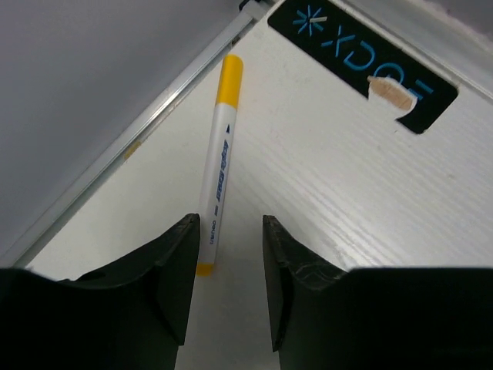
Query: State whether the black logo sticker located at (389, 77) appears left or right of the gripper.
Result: right
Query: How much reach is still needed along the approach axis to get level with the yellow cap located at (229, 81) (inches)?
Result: 2.9 in
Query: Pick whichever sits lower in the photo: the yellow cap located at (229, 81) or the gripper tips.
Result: the gripper tips
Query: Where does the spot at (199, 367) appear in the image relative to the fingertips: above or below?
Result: below
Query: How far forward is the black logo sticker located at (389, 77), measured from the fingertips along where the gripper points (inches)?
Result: 2.8 in
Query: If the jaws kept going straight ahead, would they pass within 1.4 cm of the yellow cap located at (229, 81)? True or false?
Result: false
